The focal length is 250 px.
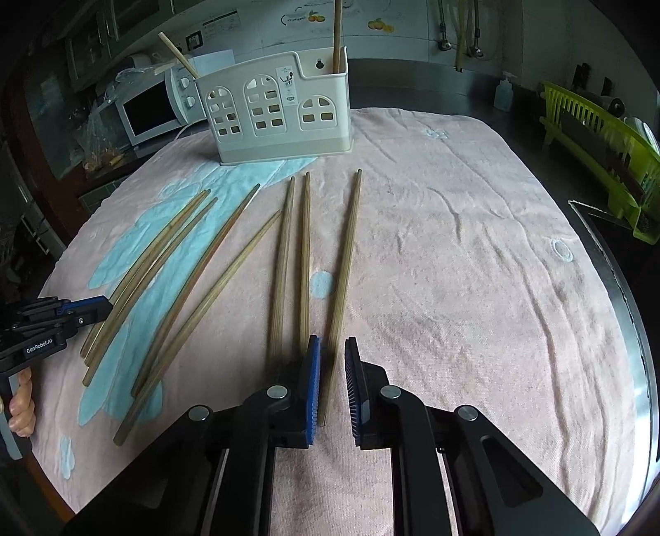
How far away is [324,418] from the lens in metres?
0.116

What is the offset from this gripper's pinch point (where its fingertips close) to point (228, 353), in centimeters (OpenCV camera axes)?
(-6.4, 0.9, 1.7)

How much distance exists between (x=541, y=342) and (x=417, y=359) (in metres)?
0.093

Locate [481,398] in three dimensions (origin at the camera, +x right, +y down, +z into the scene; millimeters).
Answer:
(84, 65, 111)

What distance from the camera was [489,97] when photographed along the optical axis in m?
0.678

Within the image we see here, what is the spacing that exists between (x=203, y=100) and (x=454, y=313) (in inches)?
14.50

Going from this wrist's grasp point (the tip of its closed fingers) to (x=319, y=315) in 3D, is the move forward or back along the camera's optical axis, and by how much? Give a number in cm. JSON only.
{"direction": "forward", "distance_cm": 2.7}

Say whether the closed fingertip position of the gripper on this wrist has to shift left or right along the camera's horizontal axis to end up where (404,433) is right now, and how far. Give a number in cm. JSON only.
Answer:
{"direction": "right", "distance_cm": 2.0}

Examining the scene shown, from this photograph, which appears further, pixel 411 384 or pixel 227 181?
pixel 227 181

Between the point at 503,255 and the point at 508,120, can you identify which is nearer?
the point at 503,255

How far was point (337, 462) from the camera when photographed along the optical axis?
0.337 ft

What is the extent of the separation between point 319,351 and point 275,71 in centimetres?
28.9

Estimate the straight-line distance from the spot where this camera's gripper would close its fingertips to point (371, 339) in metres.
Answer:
0.027

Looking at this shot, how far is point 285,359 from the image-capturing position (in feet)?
0.459

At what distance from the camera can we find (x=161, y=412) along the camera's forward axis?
4.79 inches

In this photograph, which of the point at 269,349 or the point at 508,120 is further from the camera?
the point at 508,120

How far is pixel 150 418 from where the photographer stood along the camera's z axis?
119mm

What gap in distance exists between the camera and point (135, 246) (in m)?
0.233

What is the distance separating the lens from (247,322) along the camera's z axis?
0.159m

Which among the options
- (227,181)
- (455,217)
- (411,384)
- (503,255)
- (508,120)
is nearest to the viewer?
(411,384)

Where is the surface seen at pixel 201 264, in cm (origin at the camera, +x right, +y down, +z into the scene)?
(-10.6, -1.4, 19.2)

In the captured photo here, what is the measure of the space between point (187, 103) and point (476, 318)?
933 mm

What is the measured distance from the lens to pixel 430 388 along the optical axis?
121 millimetres

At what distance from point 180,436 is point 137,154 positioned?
993 mm

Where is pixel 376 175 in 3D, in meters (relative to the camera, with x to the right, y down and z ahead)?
(0.050, -0.112, 0.251)

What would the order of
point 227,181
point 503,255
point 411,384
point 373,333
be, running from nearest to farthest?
point 411,384 → point 373,333 → point 503,255 → point 227,181

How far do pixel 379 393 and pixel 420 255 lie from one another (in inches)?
4.89
